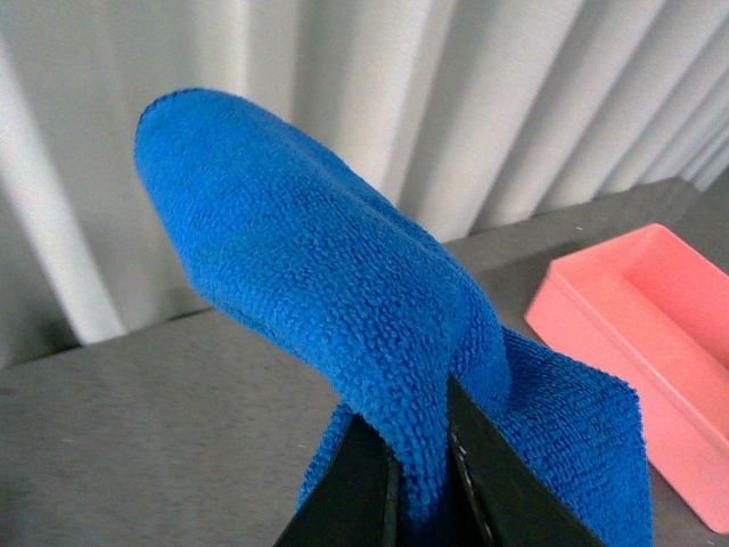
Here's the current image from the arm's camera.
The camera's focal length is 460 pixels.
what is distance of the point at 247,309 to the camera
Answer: It's roughly 3.7 inches from the lens.
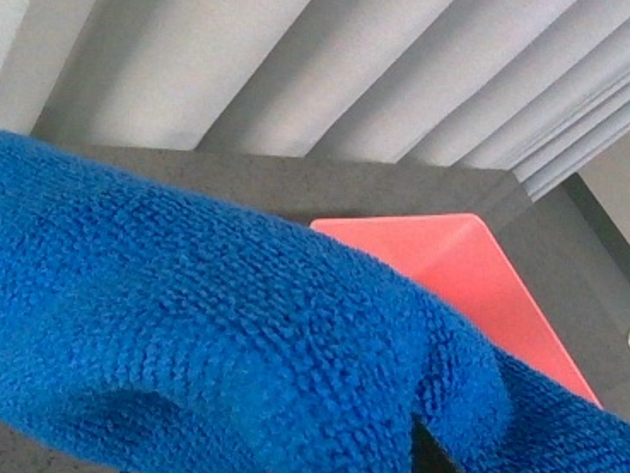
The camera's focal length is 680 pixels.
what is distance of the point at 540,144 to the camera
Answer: It's roughly 41.9 inches from the lens.
